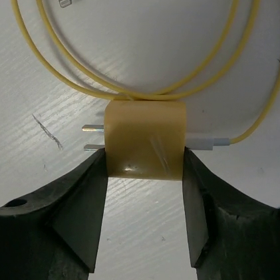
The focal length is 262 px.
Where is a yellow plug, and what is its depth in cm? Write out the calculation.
Pixel: (145, 140)
Endpoints: (132, 177), (135, 100)
Span in pixels = √((135 - 132)² + (177 - 100)²) = 77 px
Actual span ≈ 4.1 cm
Depth = focal length × actual span / span in pixels = 262 × 4.1 / 77 = 14.0 cm
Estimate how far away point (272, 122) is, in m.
0.15
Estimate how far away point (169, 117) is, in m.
0.13
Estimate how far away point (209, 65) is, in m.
0.14
